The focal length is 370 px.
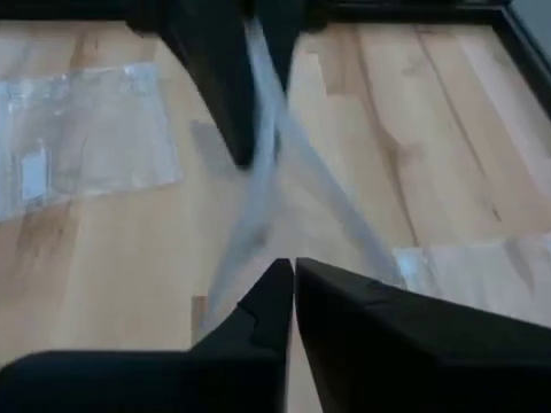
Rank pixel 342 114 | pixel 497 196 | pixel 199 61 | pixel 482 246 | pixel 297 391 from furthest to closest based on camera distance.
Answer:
pixel 342 114
pixel 497 196
pixel 482 246
pixel 297 391
pixel 199 61

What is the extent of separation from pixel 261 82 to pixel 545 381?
0.225ft

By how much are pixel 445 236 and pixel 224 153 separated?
200mm

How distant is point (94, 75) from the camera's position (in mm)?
370

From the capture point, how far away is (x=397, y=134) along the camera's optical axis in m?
0.364

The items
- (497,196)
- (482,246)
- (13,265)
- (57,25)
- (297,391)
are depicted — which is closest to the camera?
(297,391)

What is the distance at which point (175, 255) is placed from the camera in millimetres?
278

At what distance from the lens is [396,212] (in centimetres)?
31.7

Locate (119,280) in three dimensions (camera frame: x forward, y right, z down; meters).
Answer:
(0.264, -0.113, 0.054)

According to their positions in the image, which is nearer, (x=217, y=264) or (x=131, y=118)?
(x=217, y=264)

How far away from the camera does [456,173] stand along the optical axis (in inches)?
13.60

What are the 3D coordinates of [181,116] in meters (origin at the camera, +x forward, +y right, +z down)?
(0.351, -0.089, -0.086)

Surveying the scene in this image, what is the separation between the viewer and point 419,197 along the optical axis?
1.076 ft

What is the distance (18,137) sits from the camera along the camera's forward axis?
1.055ft

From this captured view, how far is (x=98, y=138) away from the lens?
0.329 m

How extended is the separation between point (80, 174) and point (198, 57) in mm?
264

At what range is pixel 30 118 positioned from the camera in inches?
13.13

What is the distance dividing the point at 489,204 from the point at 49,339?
1.180ft

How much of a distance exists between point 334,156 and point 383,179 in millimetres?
48

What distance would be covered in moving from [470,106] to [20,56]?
1.549 feet

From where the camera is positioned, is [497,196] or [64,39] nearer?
[497,196]

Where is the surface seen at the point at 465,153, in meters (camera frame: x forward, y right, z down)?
(0.360, 0.179, -0.050)
